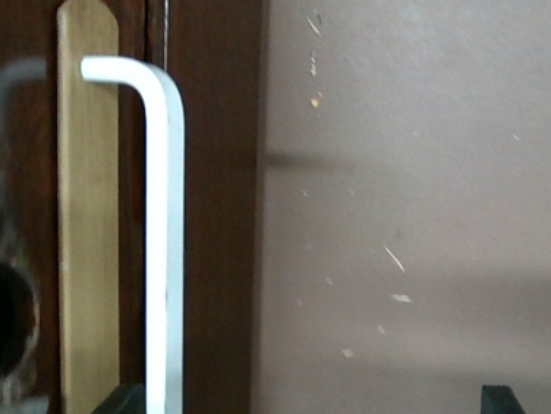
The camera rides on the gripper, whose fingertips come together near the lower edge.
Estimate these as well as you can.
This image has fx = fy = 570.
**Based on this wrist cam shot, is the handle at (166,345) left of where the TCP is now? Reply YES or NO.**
YES

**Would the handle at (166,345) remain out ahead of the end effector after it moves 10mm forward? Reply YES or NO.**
YES

